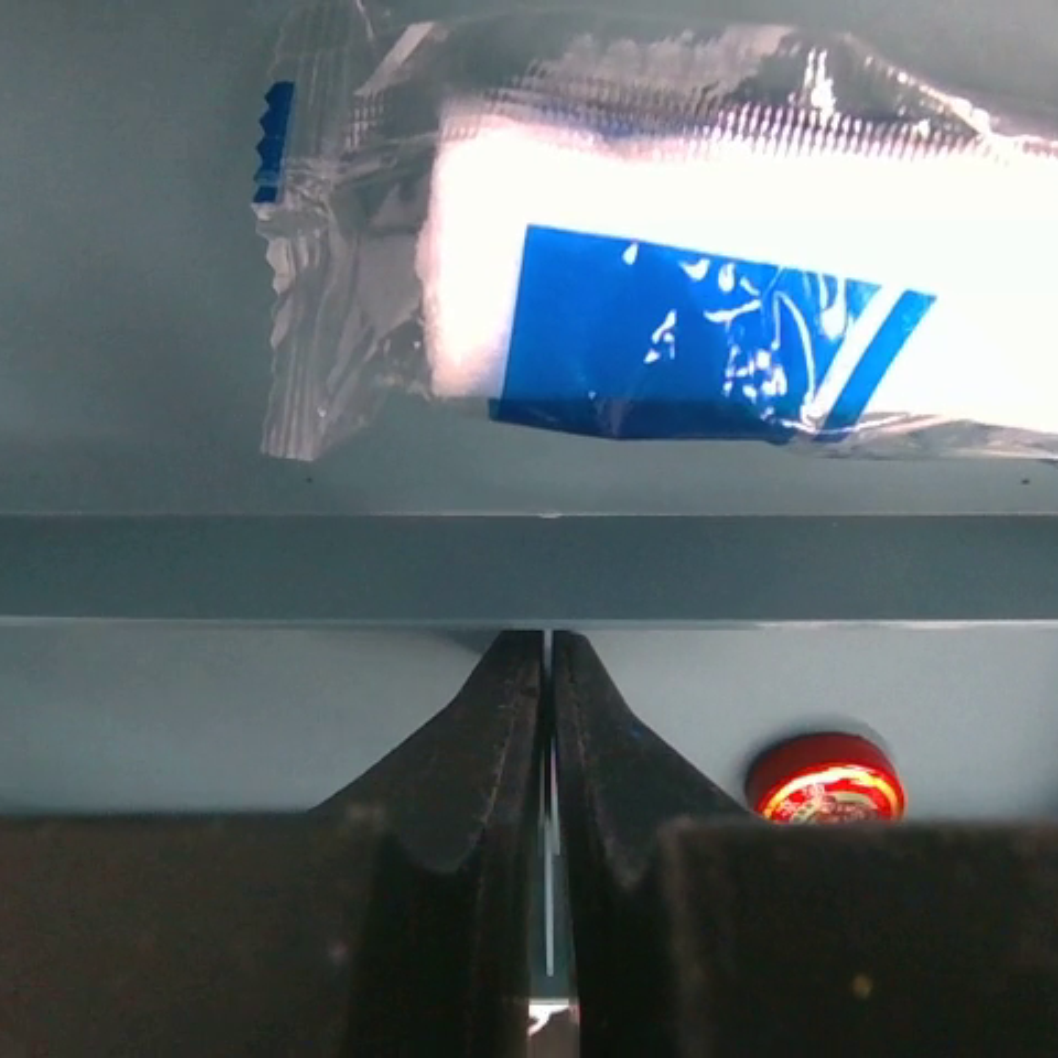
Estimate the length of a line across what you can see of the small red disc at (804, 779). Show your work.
True span ≈ 2.6 cm
Edge pixels: (748, 779), (898, 779)
Span in pixels = 898 − 748 = 150 px
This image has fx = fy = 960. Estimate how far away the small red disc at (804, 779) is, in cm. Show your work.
Distance = focal length × true span ÷ span in pixels = 960 × 2.6 ÷ 150 = 16.6 cm
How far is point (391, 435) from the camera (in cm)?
13.5
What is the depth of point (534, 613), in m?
0.127
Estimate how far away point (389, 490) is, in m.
0.140
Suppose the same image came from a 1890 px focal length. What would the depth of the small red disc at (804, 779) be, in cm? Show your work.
Distance = focal length × true span ÷ span in pixels = 1890 × 2.6 ÷ 150 = 32.8 cm
